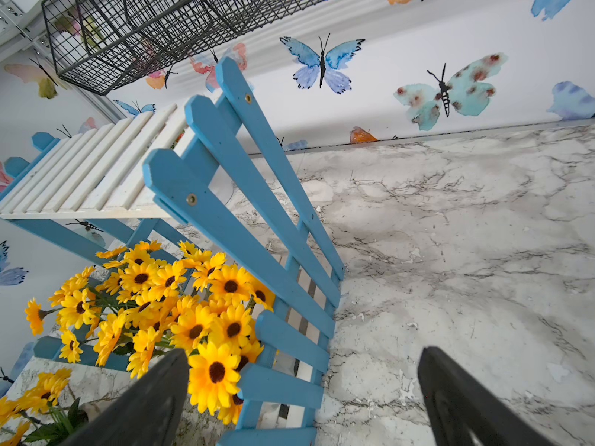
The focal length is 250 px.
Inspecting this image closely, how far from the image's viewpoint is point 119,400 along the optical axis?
2.76 inches

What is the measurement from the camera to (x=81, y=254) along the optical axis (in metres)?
0.322

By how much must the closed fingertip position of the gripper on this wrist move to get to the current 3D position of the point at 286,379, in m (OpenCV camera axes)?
(-0.010, 0.080, 0.129)

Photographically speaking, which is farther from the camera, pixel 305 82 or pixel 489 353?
pixel 305 82

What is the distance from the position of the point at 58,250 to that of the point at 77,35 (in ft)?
1.575

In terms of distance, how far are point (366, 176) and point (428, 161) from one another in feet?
0.333

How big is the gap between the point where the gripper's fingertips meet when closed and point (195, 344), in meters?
0.129

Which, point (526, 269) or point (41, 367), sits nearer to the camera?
point (526, 269)

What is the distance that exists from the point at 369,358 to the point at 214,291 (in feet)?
0.674

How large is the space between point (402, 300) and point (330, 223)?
164 mm

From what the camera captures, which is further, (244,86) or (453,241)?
(453,241)

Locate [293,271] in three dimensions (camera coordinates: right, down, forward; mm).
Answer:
(-4, 44, 243)

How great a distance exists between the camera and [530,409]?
22.9cm

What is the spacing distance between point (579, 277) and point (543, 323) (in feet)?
0.208

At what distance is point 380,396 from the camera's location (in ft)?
0.909

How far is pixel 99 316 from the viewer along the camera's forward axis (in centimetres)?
30.4

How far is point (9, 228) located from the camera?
0.571m

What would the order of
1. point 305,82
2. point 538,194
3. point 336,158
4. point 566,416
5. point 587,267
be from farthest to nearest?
point 336,158
point 305,82
point 538,194
point 587,267
point 566,416

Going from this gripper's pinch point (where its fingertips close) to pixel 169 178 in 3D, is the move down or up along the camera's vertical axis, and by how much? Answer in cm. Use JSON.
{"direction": "up", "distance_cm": 7.0}

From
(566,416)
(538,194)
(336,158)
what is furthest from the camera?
(336,158)

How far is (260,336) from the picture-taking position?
0.623ft

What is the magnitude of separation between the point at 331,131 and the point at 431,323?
392 mm

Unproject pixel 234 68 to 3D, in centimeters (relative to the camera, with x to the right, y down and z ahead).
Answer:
(-4.1, -9.2, 15.9)

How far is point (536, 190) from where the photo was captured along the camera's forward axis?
0.328 m

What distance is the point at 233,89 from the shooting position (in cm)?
15.9

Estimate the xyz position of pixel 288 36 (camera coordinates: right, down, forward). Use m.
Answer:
(-0.015, -0.292, 0.418)

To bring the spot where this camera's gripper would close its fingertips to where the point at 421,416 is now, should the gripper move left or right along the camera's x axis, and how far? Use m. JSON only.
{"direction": "right", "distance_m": 0.126}
